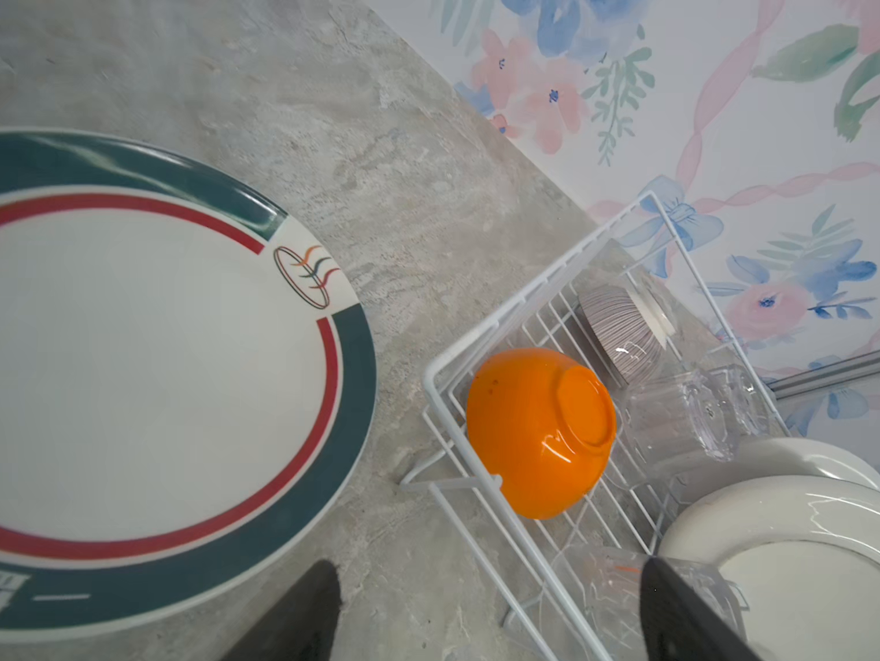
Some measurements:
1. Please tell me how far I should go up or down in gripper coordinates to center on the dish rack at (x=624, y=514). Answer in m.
down 0.194 m
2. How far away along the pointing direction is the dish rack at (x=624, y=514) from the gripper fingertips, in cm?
19.6 cm
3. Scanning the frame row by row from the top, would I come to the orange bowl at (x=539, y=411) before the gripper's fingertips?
yes
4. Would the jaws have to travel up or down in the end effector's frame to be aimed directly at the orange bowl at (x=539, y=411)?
down
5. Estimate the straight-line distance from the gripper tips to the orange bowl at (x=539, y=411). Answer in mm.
148 mm
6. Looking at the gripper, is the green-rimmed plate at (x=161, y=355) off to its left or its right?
left
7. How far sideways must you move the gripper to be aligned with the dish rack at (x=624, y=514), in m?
right 0.127 m
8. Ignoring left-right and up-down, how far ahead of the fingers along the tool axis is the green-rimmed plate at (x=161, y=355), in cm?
10.9 cm
